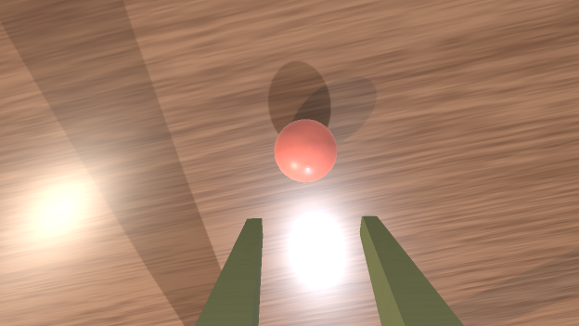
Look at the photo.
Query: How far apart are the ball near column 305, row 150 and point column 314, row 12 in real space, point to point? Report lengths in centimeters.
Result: Roughly 8.0 cm.
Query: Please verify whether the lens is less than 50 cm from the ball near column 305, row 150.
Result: Yes.
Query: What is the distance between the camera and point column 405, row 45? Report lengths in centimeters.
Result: Roughly 21.1 cm.
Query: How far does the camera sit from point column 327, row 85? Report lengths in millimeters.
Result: Roughly 222 mm.
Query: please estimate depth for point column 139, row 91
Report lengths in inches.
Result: Roughly 8.7 in.
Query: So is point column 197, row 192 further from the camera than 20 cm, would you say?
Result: Yes.
